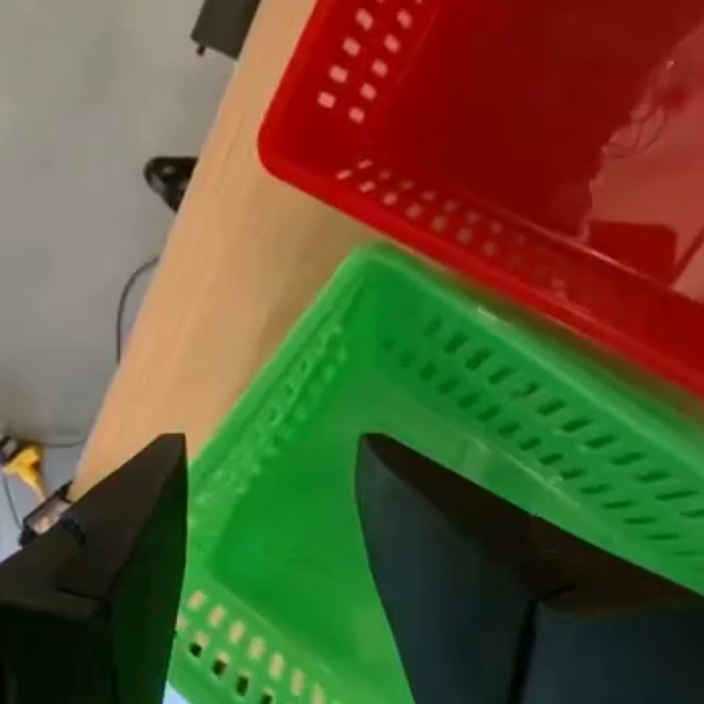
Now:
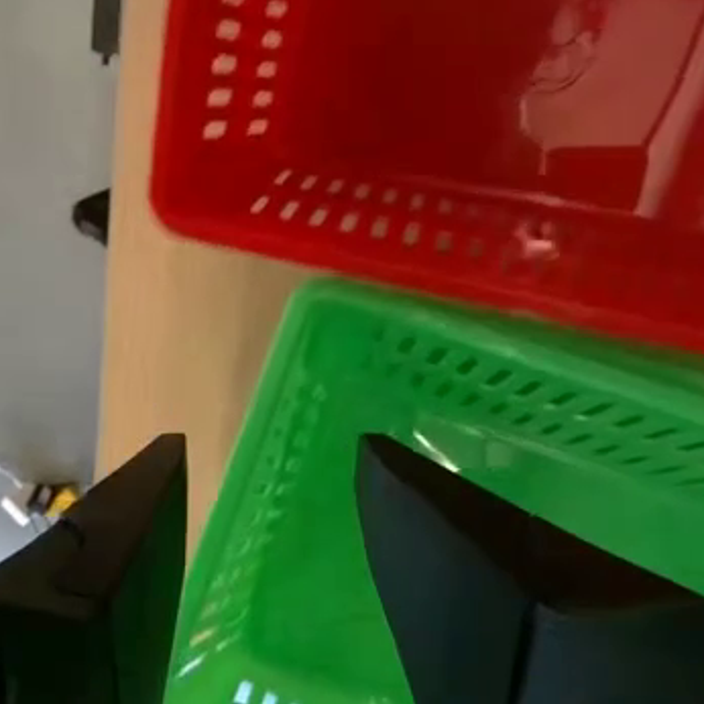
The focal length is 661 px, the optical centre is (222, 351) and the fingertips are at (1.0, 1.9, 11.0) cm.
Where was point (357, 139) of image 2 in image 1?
[437, 151]
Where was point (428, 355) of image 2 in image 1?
[449, 340]
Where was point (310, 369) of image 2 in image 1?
[344, 325]
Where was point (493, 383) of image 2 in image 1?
[497, 383]
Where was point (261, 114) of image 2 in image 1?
[363, 104]
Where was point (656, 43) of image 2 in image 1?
out of view
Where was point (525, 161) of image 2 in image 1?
[576, 210]
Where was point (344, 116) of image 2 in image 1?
[431, 130]
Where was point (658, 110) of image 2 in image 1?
out of view
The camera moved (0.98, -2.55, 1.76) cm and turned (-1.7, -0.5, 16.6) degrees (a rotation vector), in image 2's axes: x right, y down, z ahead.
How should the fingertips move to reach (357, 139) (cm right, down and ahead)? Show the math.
Same point in image 1: (437, 151)
Lens distortion: small
With the camera's turn undone = (437, 151) rotated by (1.7, 0.5, -16.6) degrees = (376, 74)
Shift in y = 74 - 139 = -65 px
Pixels from centre = 74 - 351 = -277 px
Depth = (focal length * move down - pixels from centre * move ahead) / shift = (661 * (-2.55) - (-277) * 1.76) / (-65) = (-1685.55 - (-487.52)) / (-65) = -1198.03 / (-65) = 18.4 cm
Right of the camera = (x - centre x) * depth / focal length = (357 - 222) * 18.4 / 661 = 3.8 cm
Down from the camera = (y - centre y) * depth / focal length = (139 - 351) * 18.4 / 661 = -5.9 cm
From the fingertips = (right, down, depth) - fingertips = (3.8, -5.9, 18.4) - (1.0, 1.9, 11.0) = (2.8, -7.8, 7.4) cm
If I closed now, would that point be between the fingertips? no
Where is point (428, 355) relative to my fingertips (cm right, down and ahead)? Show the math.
Same point in image 1: (449, 340)
Lens distortion: small
With the camera's turn undone = (449, 340) rotated by (1.7, 0.5, -16.6) degrees = (440, 255)
Shift in y = 255 - 355 = -100 px
Pixels from centre = 255 - 351 = -96 px
Depth = (focal length * move down - pixels from centre * move ahead) / shift = (661 * (-2.55) - (-96) * 1.76) / (-100) = (-1685.55 - (-168.96)) / (-100) = -1516.59 / (-100) = 15.2 cm
Right of the camera = (x - centre x) * depth / focal length = (428 - 222) * 15.2 / 661 = 4.7 cm
Down from the camera = (y - centre y) * depth / focal length = (355 - 351) * 15.2 / 661 = 0.1 cm
From the fingertips = (right, down, depth) - fingertips = (4.7, 0.1, 15.2) - (1.0, 1.9, 11.0) = (3.7, -1.8, 4.2) cm
If I closed now, would that point be between the fingertips? no
